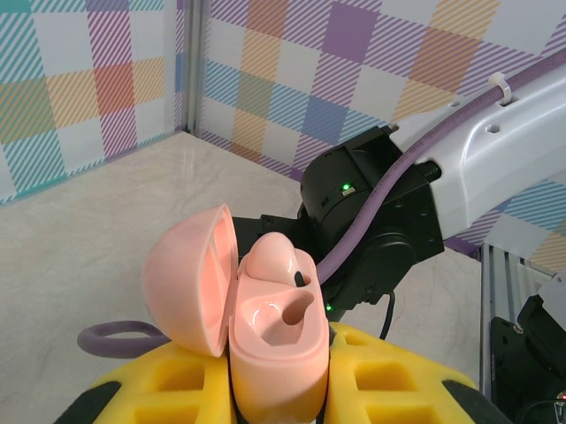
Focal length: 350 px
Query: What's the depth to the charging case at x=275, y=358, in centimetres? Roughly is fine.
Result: 6
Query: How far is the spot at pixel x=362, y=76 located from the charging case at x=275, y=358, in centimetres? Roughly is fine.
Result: 69
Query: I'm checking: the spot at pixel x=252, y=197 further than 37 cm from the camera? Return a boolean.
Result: True
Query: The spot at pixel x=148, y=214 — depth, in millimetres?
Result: 576
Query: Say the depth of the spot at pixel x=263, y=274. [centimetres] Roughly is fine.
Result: 8
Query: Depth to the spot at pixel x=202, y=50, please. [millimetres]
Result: 791
